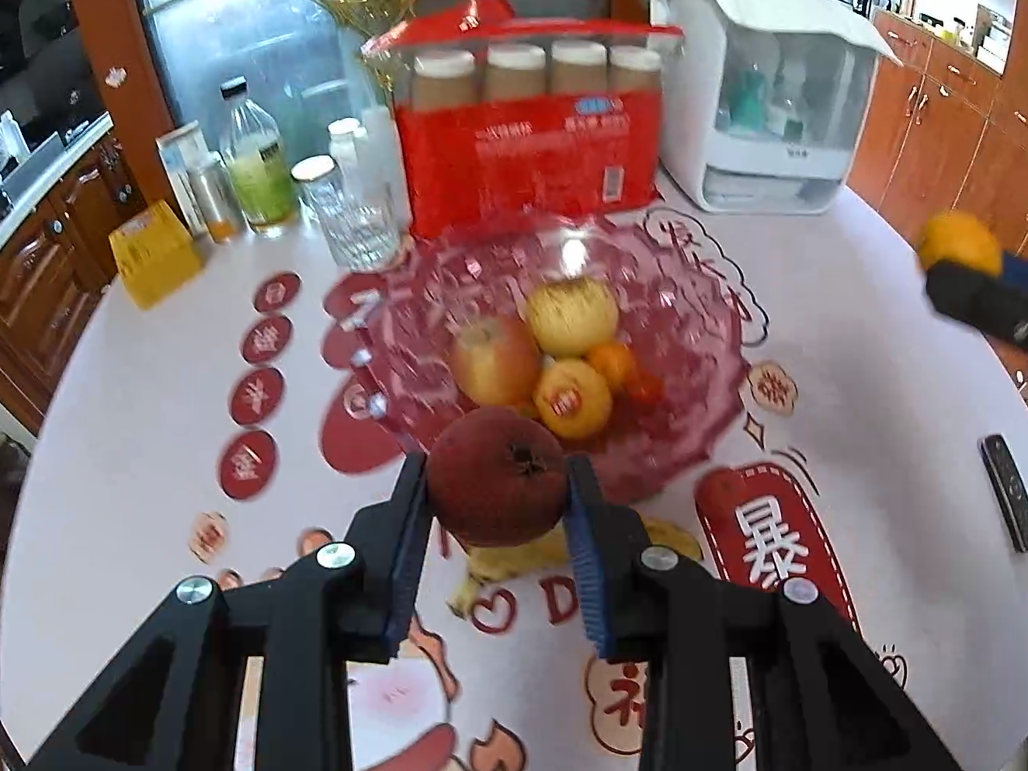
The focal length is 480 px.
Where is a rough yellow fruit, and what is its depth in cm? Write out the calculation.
Pixel: (571, 394)
Edge pixels: (542, 374), (604, 426)
Span in pixels = sqrt((604 - 542)**2 + (426 - 374)**2) = 81 px
Physical span ~ 5.5 cm
Depth = focal length * physical span / span in pixels = 480 * 5.5 / 81 = 32.6 cm
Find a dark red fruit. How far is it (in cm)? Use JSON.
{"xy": [494, 467], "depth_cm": 10.0}
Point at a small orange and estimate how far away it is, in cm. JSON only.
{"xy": [610, 359], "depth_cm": 34.1}
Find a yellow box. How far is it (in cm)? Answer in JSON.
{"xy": [153, 250], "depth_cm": 47.2}
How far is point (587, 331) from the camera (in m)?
0.348
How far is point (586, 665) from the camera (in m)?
0.236
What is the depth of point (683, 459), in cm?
25.1
